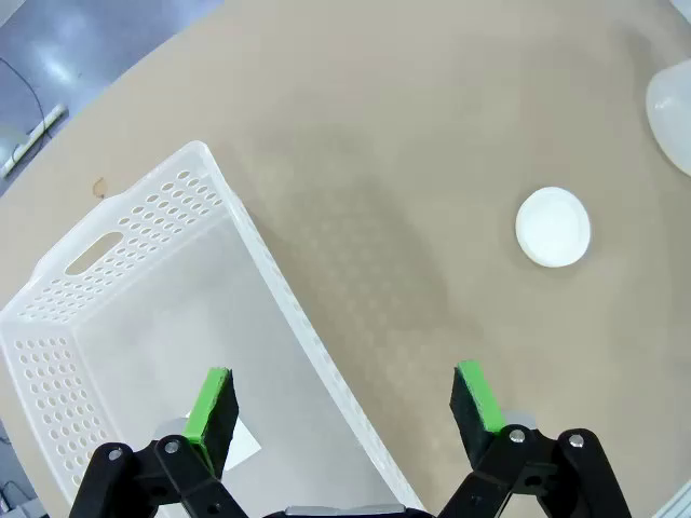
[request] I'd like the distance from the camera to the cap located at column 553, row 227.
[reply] approx. 23.7 cm
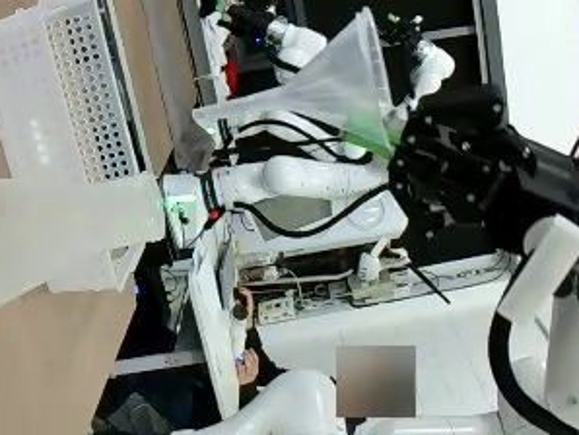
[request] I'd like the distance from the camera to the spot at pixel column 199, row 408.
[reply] approx. 248.2 cm
